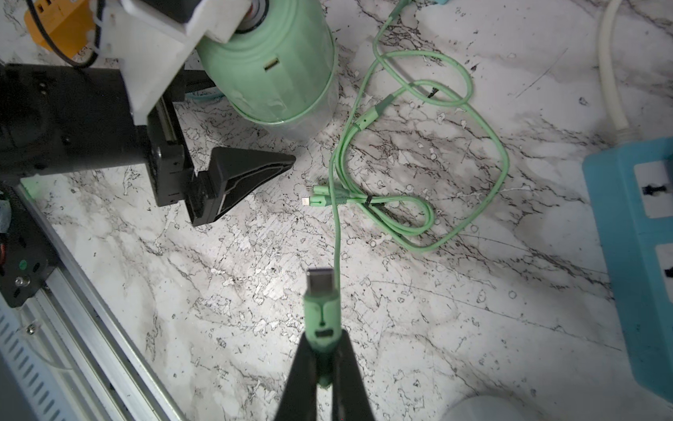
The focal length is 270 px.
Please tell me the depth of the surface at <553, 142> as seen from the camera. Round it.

22 cm

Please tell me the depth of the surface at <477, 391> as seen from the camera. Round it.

22 cm

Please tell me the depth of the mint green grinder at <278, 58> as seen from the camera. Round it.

15 cm

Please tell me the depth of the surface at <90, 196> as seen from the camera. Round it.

29 cm

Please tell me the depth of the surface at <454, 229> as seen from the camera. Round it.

23 cm

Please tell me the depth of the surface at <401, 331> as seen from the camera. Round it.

23 cm

